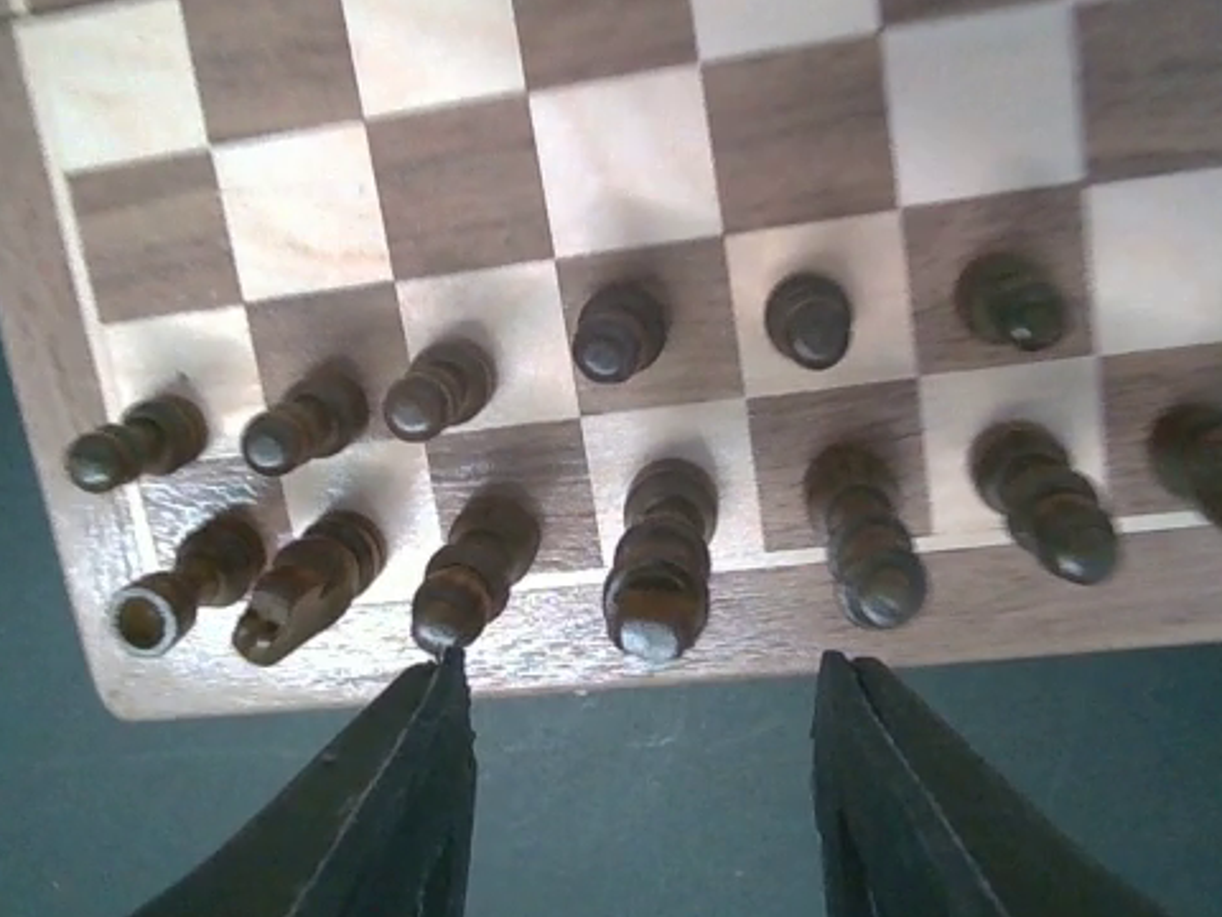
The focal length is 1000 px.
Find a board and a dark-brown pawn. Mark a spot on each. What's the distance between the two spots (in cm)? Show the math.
Board: pixel (337, 54), depth ≈ 17.8 cm
Dark-brown pawn: pixel (156, 439), depth ≈ 18.3 cm
Offset in the image plane ≈ 7.7 cm
Depth offset = 18.3 - 17.8 = 0.5 cm
Total distance = √(offset in the image plane² + depth offset²) = √(7.7² + 0.5²) = 7.7 cm
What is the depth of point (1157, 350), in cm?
17.0
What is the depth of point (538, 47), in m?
0.17
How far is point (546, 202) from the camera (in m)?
0.18
